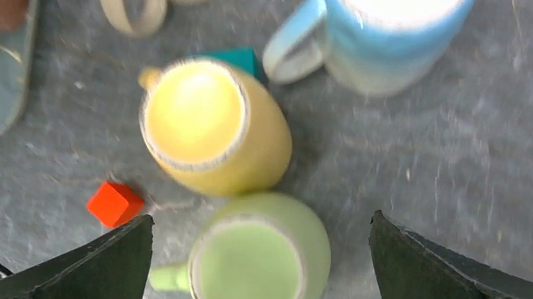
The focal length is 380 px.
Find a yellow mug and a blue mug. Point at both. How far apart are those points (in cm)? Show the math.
Yellow mug: pixel (213, 124), depth ~ 18.3 cm
Blue mug: pixel (376, 56), depth ~ 20.8 cm
Difference in the image plane ~ 9.6 cm
Depth difference = 20.8 - 18.3 = 2.5 cm
Straight-line distance = sqrt(difference in the image plane**2 + depth difference**2) = sqrt(9.6**2 + 2.5**2) = 9.9 cm
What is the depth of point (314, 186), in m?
0.276
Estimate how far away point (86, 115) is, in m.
0.307
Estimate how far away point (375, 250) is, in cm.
14.3
